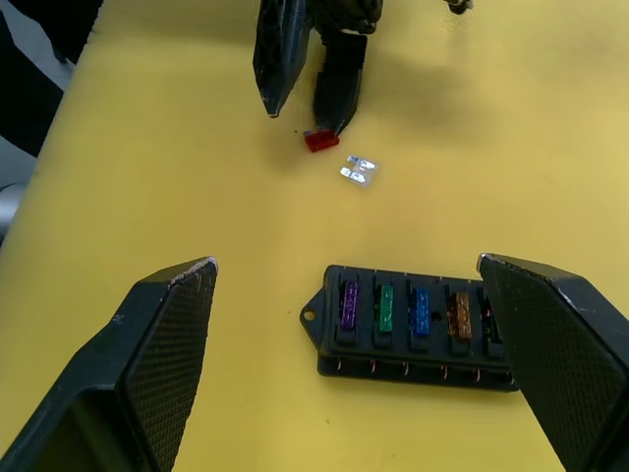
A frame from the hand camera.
Is point (579, 318) farther from the camera than point (317, 179), or is it the other way around? Return JSON. -> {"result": "point (317, 179)"}
depth from camera for point (553, 375)
Measure in cm. Return JSON. -> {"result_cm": 7.2}
What's the depth to point (563, 277)? Measure in cm. Return JSON. -> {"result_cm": 7.5}
How far into the scene is point (612, 342), counting from the camera? Measure in cm. Return JSON. -> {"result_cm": 6.1}
So how far away from us is point (560, 373) in this picture? Measure in cm. Return JSON. -> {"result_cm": 7.0}
